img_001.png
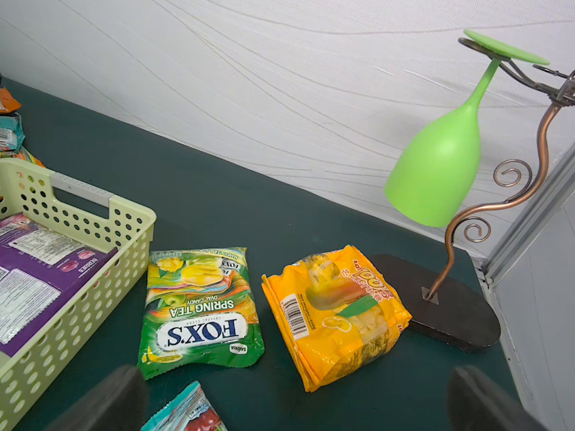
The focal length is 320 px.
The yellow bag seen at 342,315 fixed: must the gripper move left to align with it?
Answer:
no
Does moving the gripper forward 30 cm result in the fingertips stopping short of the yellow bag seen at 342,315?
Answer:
no
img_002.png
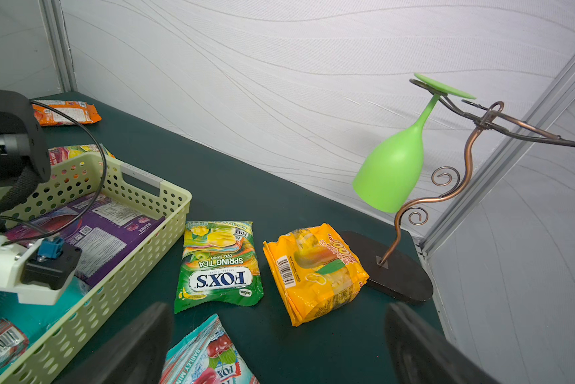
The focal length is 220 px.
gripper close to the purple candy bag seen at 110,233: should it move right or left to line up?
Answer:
left
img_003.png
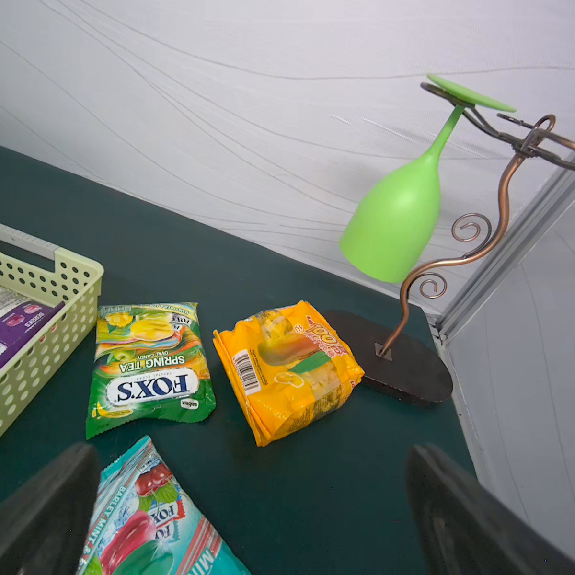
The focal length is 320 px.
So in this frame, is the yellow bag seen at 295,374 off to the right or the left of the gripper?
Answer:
right
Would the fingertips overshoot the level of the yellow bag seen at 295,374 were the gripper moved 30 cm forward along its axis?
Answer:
yes
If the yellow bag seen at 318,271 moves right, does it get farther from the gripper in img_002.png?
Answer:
yes
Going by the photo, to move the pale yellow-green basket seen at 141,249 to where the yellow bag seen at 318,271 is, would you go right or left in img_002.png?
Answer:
right
